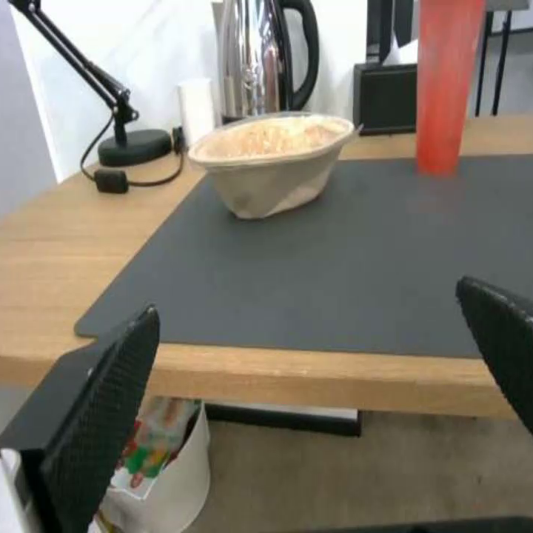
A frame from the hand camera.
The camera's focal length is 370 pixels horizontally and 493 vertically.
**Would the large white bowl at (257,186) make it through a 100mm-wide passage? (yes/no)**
no

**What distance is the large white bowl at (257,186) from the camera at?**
It's about 40.7cm away.

